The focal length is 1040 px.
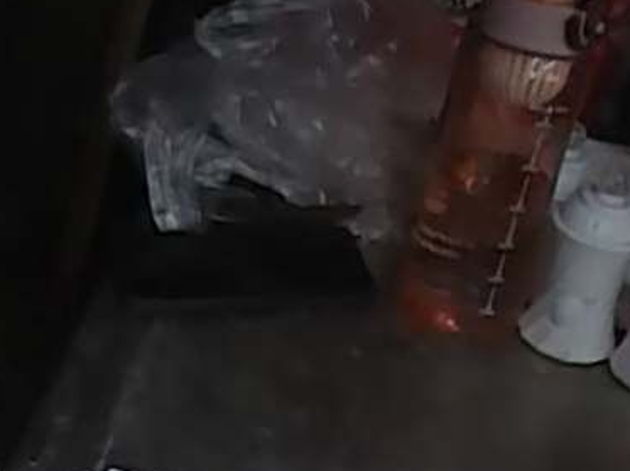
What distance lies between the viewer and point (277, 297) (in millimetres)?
667

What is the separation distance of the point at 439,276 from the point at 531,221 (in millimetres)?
76

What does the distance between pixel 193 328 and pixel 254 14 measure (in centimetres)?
23.8

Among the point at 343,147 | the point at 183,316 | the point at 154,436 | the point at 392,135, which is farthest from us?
the point at 392,135

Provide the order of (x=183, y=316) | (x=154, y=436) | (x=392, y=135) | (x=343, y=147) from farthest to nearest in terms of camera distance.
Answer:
(x=392, y=135) → (x=343, y=147) → (x=183, y=316) → (x=154, y=436)

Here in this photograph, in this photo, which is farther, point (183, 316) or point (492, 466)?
point (183, 316)

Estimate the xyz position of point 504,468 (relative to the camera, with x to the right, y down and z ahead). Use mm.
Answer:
(100, 124, 562)

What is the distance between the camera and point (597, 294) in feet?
2.07

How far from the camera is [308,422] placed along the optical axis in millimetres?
577

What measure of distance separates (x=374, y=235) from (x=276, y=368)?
0.535ft

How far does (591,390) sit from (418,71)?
10.46 inches

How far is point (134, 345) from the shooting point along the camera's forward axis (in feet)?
2.02

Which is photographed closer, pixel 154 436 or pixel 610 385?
pixel 154 436

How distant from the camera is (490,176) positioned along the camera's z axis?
2.185 feet

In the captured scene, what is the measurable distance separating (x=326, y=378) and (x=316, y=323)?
0.06 meters

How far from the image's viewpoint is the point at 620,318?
2.249ft

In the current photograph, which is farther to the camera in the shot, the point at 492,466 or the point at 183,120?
the point at 183,120

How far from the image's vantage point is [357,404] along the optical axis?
0.59 metres

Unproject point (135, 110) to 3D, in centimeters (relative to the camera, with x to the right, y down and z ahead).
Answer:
(-12.2, -8.5, 70.8)

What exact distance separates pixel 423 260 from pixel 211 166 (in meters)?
0.16

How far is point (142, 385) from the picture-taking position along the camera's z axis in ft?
1.96

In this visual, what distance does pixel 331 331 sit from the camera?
0.66m

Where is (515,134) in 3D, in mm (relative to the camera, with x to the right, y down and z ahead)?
(120, -60, 633)
